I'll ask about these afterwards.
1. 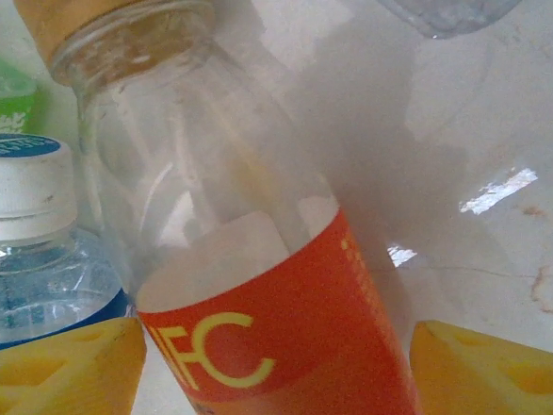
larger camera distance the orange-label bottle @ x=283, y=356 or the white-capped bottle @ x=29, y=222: the white-capped bottle
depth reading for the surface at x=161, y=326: 0.074 m
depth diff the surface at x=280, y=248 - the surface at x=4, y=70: -0.039 m
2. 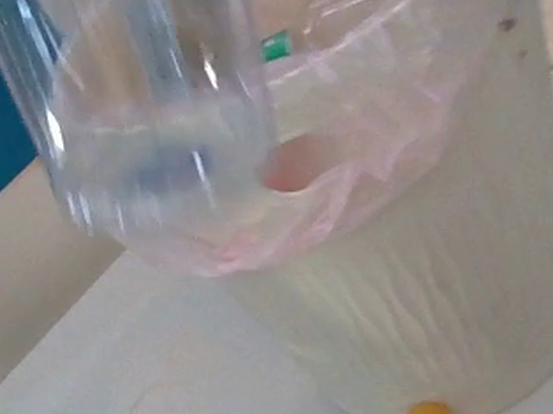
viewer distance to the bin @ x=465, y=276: 0.353 m
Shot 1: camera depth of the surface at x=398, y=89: 0.103 m
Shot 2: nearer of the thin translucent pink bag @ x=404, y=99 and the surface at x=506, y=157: the thin translucent pink bag @ x=404, y=99
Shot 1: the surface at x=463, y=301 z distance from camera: 0.122 m
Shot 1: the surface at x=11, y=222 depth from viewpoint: 0.092 m
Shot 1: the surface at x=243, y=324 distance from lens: 0.068 m
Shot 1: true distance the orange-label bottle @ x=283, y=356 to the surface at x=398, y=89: 0.077 m
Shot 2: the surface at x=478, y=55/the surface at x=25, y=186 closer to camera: the surface at x=478, y=55
